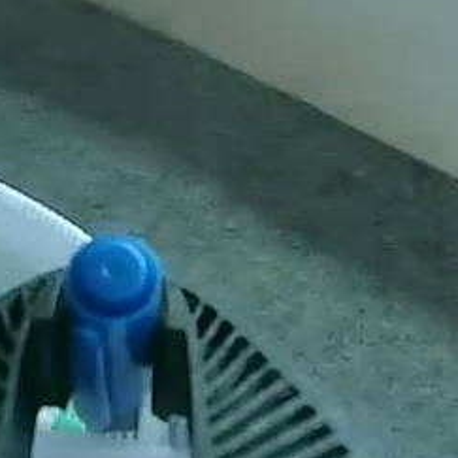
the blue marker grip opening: 1.2 centimeters
